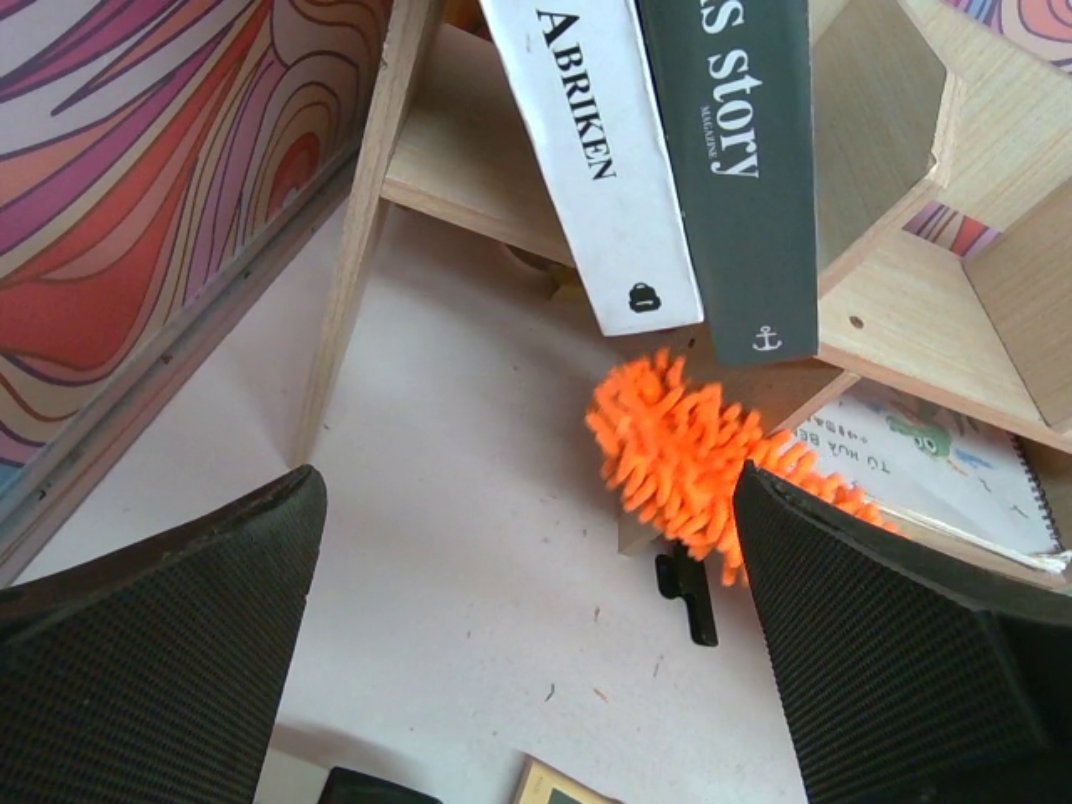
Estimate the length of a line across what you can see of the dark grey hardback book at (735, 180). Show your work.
Actual span ~ 4.0 cm
Opposite edges: (675, 183), (812, 177)
Span in the image = sqrt((812 - 675)**2 + (183 - 177)**2) = 137 px
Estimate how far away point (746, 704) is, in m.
0.473
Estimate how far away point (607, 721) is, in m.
0.426
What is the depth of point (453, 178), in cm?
27.1
